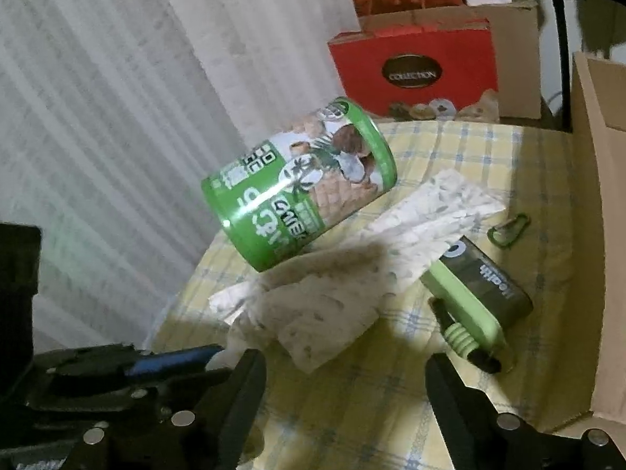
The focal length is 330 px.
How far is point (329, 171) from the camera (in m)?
0.239
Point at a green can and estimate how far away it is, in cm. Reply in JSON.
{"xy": [331, 163], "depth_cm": 23.8}
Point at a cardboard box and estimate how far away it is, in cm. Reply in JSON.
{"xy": [513, 23], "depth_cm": 41.2}
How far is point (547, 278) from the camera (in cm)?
20.4
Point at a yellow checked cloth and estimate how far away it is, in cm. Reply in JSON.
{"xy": [354, 443], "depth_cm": 18.2}
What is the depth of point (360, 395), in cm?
20.1
